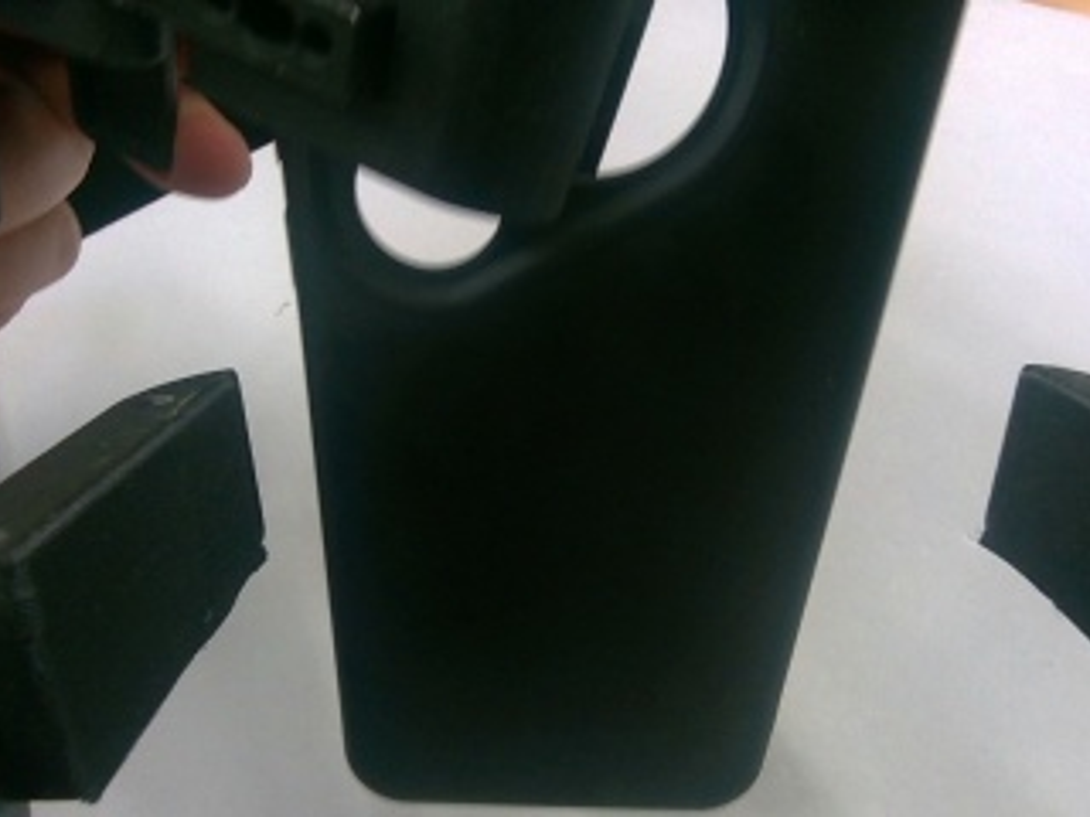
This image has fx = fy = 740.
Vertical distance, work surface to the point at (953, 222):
0.0 cm.
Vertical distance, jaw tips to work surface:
9.8 cm.
